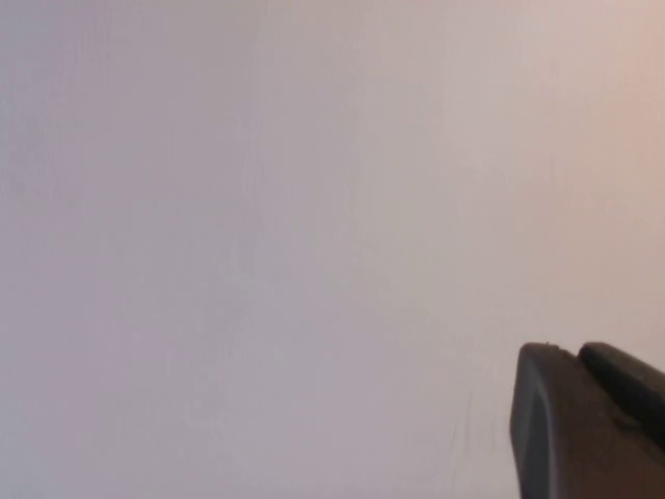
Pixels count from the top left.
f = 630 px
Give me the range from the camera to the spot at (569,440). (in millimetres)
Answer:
79 millimetres.
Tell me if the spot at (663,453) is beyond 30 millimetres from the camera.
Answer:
Yes.
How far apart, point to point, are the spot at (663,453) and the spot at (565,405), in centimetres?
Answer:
1.4 centimetres.
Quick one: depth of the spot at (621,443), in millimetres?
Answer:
79 millimetres.
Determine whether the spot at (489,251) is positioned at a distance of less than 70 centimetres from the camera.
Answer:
Yes.
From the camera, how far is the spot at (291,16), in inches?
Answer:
18.2 inches.
